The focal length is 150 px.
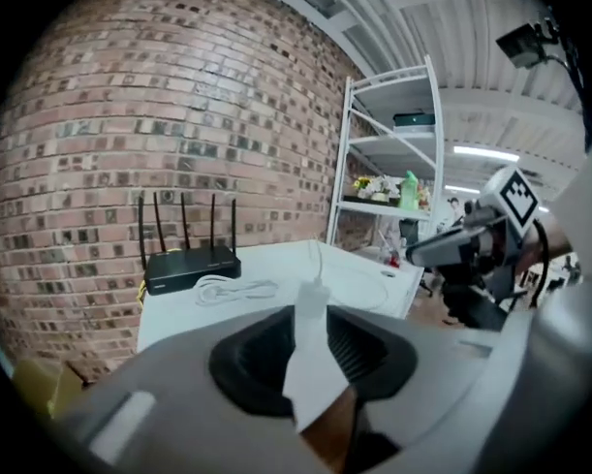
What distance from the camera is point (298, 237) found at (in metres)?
0.825

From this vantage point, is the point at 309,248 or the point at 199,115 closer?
the point at 199,115

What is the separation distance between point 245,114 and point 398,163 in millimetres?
1085

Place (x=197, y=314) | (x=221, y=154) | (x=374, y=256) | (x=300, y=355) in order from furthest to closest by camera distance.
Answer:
(x=374, y=256) > (x=221, y=154) > (x=197, y=314) > (x=300, y=355)

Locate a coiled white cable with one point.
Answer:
(225,290)

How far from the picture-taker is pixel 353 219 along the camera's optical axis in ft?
3.792

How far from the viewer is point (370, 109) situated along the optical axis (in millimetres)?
836

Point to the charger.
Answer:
[312, 297]

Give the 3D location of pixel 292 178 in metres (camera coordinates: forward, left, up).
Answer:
(0.696, 0.020, 0.290)

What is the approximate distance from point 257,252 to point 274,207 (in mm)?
228

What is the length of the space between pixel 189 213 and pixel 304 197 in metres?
0.552

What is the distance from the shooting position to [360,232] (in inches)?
51.67

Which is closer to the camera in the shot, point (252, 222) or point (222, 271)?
point (222, 271)

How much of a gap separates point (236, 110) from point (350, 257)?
2.608 ft

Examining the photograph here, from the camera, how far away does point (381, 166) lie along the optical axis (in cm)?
109.1

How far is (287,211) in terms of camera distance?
730mm

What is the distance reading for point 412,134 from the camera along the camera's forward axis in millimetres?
510

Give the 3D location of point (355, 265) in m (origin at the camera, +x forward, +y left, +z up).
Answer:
(0.563, -0.240, -0.116)

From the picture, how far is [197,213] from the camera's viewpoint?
1.564ft
